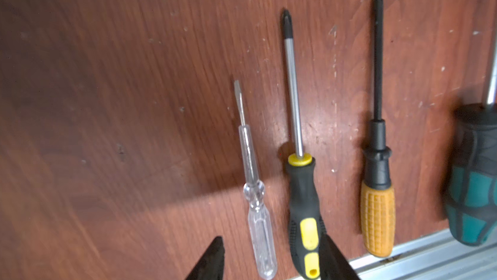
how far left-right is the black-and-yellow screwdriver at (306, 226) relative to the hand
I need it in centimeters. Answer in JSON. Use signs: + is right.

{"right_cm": 1.9}

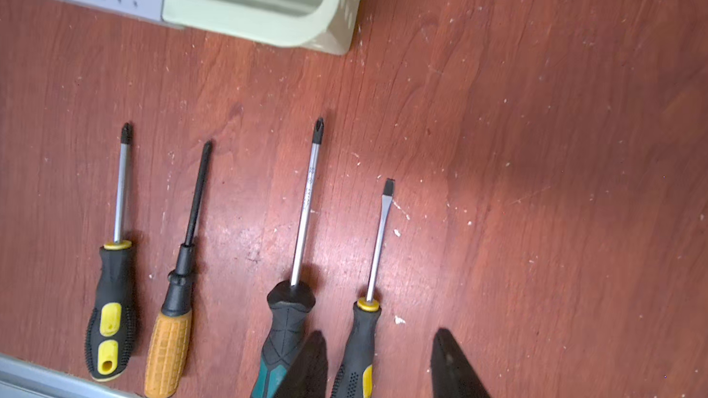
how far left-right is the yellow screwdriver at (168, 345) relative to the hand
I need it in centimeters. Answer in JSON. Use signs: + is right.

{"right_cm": -14.2}

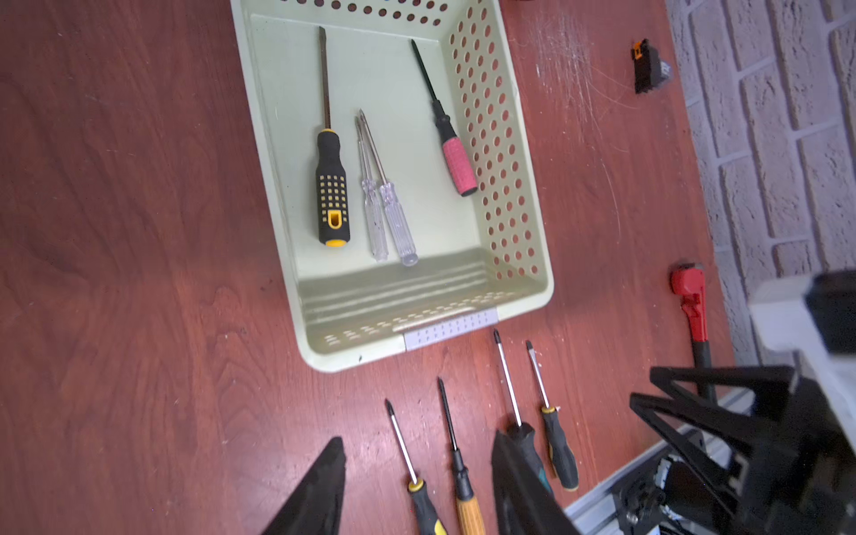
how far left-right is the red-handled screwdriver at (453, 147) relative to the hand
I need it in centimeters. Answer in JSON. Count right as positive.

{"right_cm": 3.1}

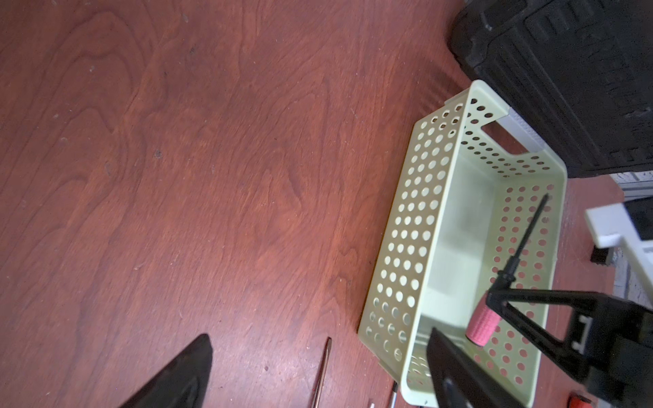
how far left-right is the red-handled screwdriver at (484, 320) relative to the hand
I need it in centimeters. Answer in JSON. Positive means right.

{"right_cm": 17.4}

